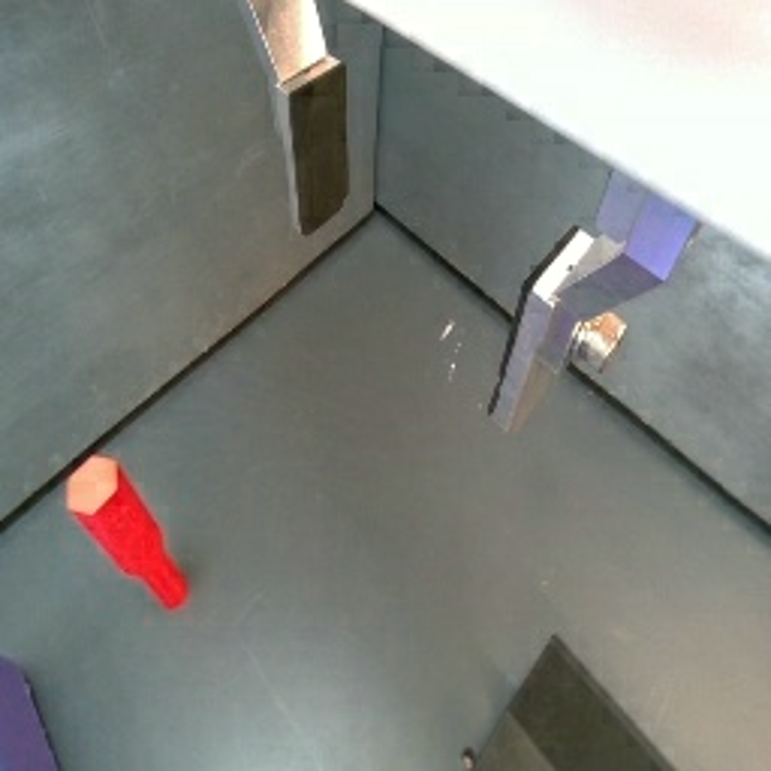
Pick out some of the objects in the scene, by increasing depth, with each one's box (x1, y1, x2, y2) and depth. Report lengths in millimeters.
1. purple block: [626, 193, 696, 280]; 87 mm
2. red hexagonal peg: [66, 455, 187, 608]; 196 mm
3. dark grey block: [509, 638, 675, 771]; 224 mm

